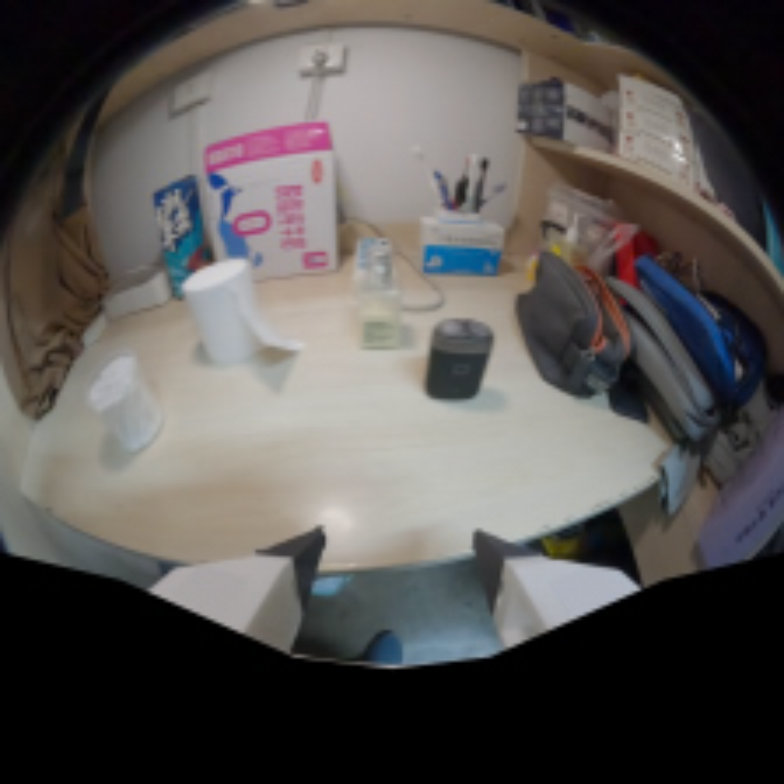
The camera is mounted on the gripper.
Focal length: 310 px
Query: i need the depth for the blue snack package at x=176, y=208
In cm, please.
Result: Around 33.6 cm.
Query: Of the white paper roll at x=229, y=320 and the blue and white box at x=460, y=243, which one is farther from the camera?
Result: The blue and white box.
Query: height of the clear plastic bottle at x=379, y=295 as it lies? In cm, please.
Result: Around 11.0 cm.
